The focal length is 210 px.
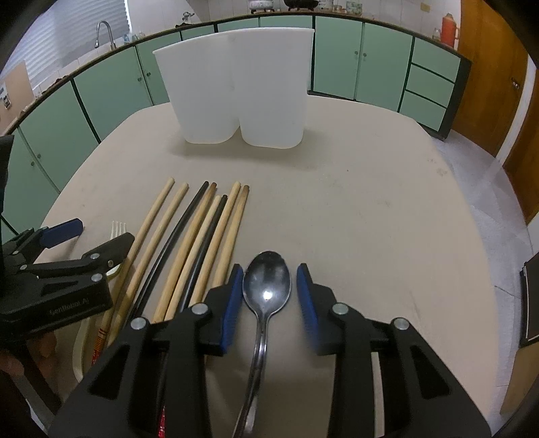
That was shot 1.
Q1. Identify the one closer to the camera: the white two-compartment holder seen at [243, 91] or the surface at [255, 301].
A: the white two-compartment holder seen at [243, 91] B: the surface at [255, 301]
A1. B

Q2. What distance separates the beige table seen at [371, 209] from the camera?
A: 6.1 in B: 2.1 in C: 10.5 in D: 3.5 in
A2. A

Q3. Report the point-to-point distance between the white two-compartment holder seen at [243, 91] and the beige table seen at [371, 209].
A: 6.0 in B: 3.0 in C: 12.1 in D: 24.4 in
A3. A

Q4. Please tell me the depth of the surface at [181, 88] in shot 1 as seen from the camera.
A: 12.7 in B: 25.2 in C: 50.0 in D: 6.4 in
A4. D

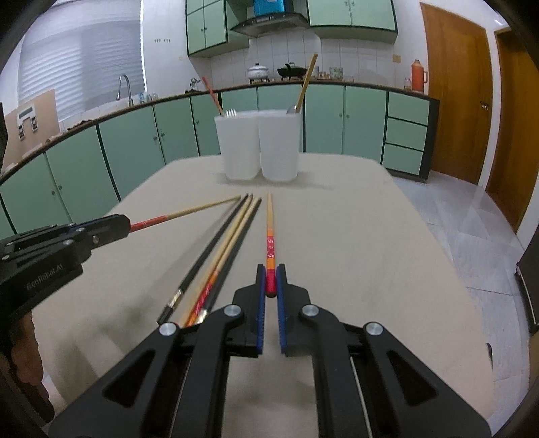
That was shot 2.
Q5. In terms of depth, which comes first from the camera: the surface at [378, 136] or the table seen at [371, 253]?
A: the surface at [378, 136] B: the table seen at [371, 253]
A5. B

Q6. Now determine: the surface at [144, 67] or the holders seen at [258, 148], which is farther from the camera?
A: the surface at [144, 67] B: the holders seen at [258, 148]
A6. A

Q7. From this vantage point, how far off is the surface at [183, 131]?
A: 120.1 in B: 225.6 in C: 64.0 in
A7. C

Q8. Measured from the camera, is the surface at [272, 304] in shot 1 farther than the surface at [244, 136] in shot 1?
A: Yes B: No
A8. B

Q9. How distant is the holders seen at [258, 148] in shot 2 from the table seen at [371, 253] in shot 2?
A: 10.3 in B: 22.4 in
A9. A

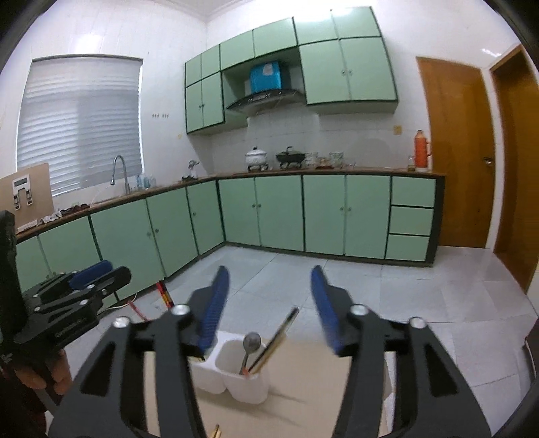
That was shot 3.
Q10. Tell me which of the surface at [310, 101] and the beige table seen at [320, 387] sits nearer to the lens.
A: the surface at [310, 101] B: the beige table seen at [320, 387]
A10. B

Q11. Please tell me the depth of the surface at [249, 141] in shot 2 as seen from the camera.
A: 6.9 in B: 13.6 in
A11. B

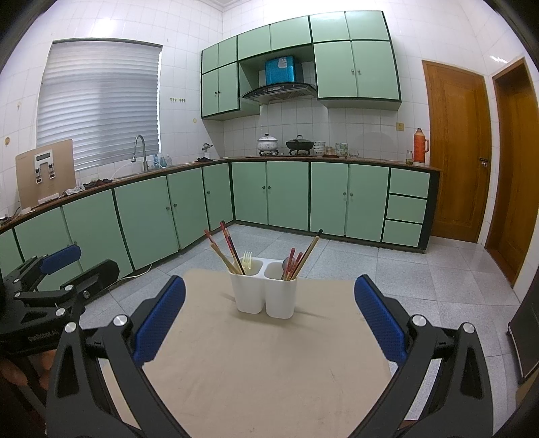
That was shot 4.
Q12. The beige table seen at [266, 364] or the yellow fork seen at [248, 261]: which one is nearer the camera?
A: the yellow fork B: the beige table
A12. B

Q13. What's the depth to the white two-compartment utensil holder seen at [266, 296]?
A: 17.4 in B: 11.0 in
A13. A

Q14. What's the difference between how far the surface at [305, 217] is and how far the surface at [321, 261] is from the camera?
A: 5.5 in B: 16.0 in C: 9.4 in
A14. B

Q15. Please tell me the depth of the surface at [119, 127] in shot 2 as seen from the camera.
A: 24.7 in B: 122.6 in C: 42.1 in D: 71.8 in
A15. C

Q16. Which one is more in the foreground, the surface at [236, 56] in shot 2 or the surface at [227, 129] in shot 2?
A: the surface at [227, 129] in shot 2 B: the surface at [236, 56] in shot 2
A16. A

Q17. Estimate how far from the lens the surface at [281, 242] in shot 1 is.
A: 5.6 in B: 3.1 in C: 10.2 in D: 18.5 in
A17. A

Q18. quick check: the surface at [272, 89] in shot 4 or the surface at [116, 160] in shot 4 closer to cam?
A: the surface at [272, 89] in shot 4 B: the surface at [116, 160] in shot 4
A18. B

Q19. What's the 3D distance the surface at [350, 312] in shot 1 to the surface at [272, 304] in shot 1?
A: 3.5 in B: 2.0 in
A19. B

